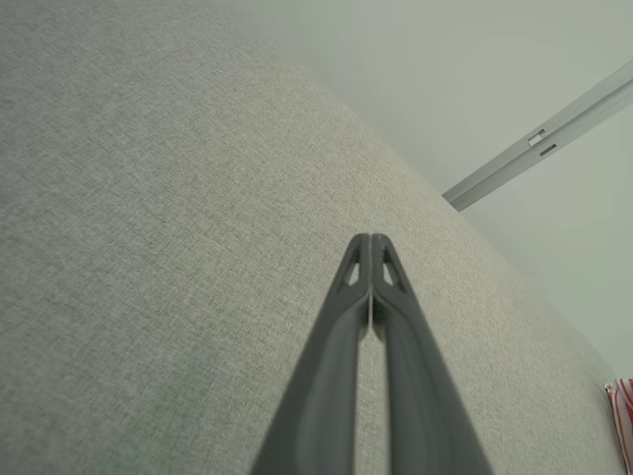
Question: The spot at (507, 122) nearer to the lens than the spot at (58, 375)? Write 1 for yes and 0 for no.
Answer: 0

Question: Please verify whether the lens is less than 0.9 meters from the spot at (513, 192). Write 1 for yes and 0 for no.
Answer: 1

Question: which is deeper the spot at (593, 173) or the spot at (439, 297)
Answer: The spot at (593, 173)

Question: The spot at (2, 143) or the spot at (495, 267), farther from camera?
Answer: The spot at (495, 267)

